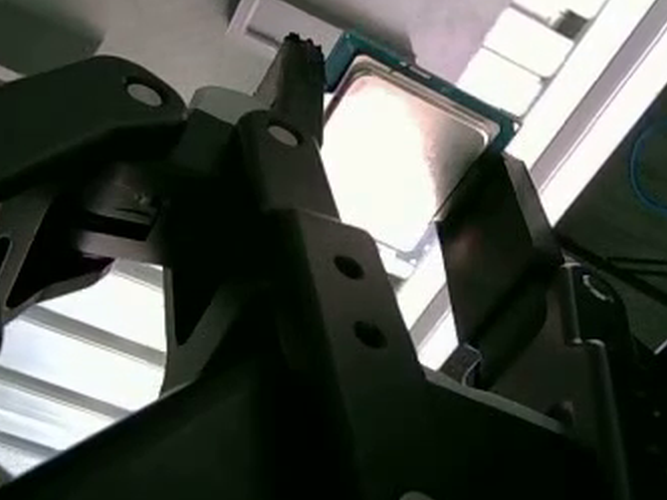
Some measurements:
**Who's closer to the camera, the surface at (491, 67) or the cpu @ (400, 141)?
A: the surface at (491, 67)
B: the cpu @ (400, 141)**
B

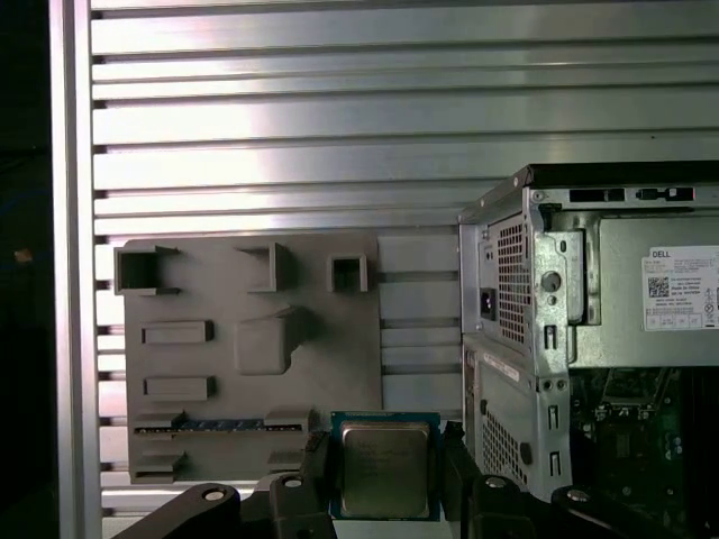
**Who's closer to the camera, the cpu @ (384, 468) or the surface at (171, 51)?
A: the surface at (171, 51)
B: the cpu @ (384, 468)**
B

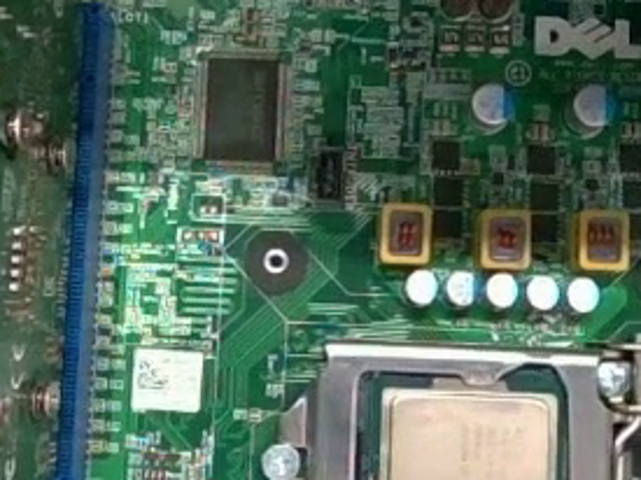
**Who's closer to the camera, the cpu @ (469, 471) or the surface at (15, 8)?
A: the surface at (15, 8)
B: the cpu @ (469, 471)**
A

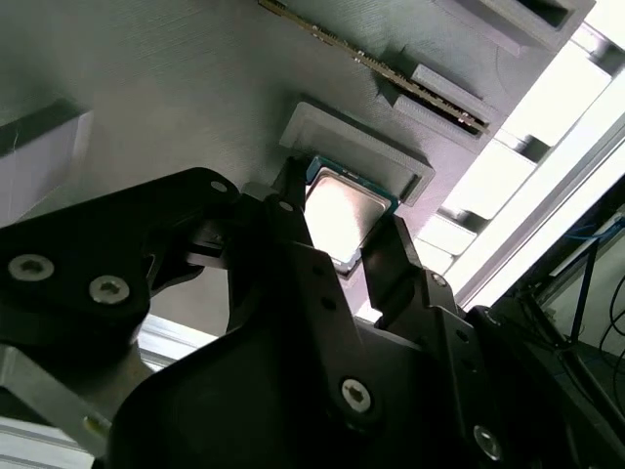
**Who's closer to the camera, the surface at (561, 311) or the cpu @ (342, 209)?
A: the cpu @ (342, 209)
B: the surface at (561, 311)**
A

